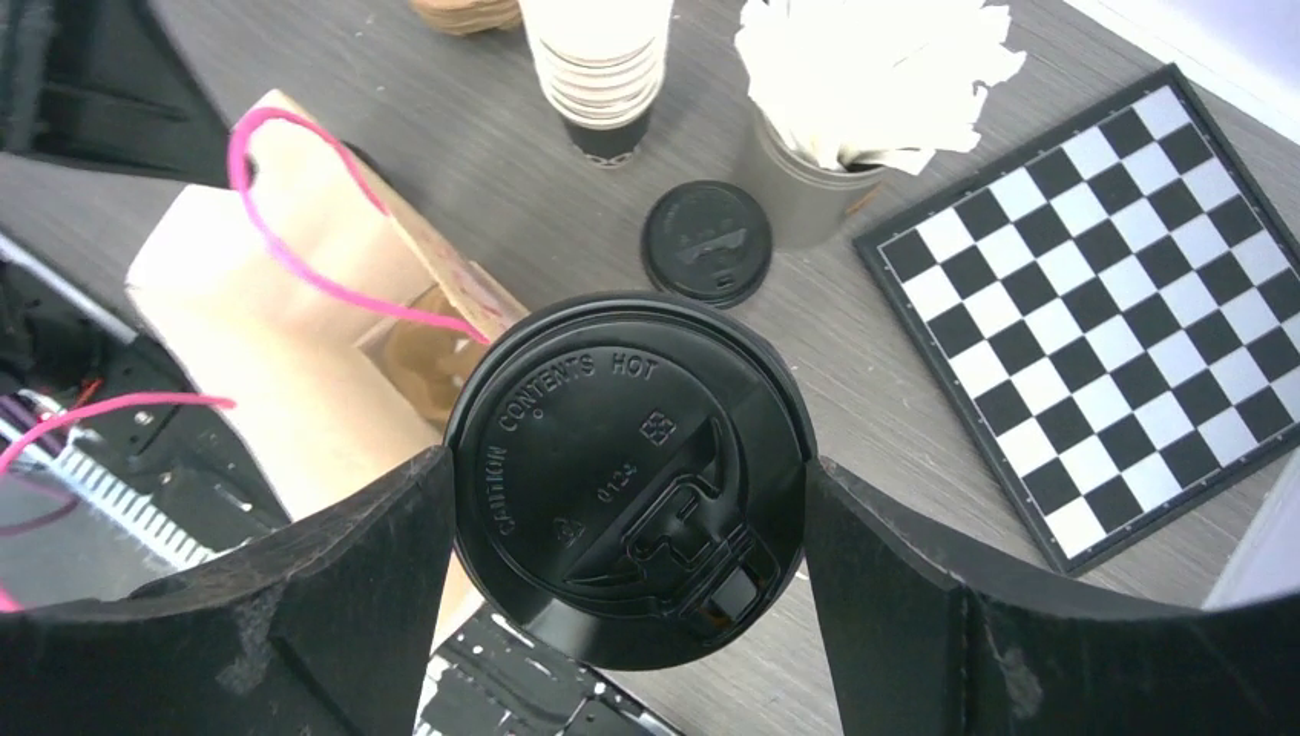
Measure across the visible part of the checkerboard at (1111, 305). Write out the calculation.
Physical span ≈ 31.1 cm
Edges: (1019, 153), (1221, 487)
Apparent span = sqrt((1221 - 1019)^2 + (487 - 153)^2) = 390 px
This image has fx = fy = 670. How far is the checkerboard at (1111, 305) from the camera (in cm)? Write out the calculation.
Distance from the camera = focal length * physical span / apparent span = 670 * 31.1 / 390 = 53.4 cm
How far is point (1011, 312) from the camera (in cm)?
53.4
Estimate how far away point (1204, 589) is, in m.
0.529
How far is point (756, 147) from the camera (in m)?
0.443
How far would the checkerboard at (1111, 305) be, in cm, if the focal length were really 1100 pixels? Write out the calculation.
Distance from the camera = focal length * physical span / apparent span = 1100 * 31.1 / 390 = 87.7 cm
